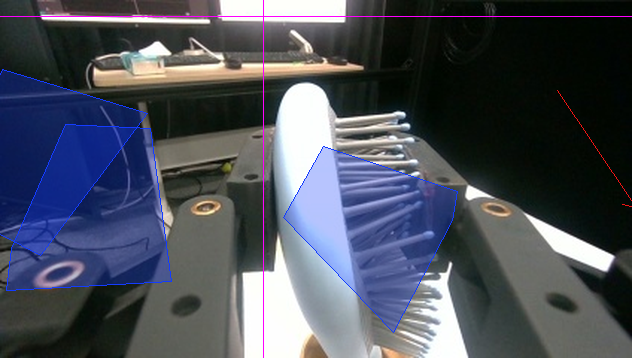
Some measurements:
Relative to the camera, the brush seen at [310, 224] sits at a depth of 3.0 inches.
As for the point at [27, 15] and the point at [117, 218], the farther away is the point at [117, 218].
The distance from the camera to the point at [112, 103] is 33.7 inches.
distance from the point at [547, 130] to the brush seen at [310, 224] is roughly 51.9 inches
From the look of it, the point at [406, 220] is 3.7 inches from the camera.
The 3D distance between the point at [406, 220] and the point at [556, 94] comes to 50.3 inches.
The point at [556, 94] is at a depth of 42.0 inches.
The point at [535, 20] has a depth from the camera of 42.7 inches.
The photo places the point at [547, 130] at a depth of 43.7 inches.
